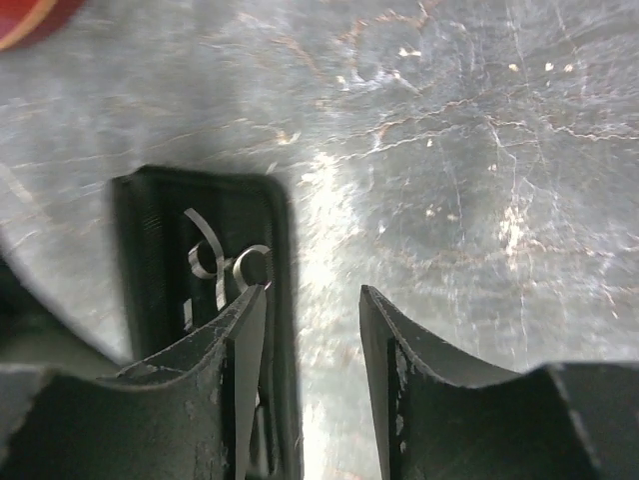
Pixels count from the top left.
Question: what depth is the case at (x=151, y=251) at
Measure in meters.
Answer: Estimated at 0.234 m.

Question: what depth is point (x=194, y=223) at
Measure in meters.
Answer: Estimated at 0.232 m.

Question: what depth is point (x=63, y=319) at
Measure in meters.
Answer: Estimated at 0.204 m.

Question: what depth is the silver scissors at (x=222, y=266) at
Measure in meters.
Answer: Estimated at 0.232 m.

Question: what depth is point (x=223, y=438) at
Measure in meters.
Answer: Estimated at 0.085 m.

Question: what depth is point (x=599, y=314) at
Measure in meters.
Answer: Estimated at 0.176 m.

